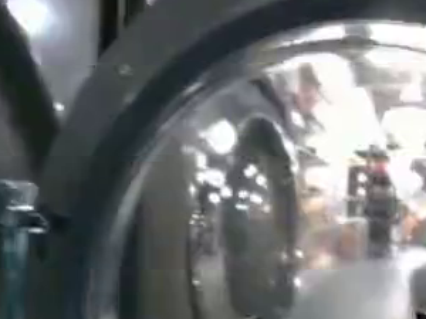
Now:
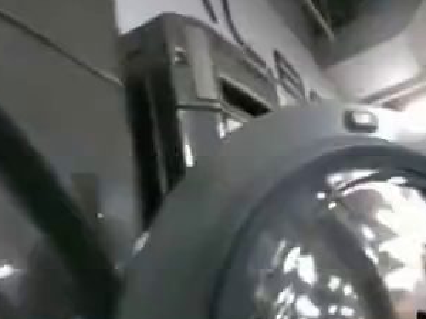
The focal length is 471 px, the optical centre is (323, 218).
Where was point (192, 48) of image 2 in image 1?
out of view
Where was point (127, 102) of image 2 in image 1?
out of view
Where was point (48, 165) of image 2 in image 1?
[20, 35]
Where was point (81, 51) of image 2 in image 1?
out of view
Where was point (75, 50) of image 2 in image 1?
out of view
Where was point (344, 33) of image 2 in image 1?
out of view
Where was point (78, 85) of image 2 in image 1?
out of view
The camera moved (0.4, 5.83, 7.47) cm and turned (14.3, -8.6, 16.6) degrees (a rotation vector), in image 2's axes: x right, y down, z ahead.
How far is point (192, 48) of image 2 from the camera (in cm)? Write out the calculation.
In image 1: out of view, so can't triangulate
Estimated depth: about 56.9 cm
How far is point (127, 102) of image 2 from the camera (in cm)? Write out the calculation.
In image 1: out of view, so can't triangulate
Estimated depth: about 46.7 cm
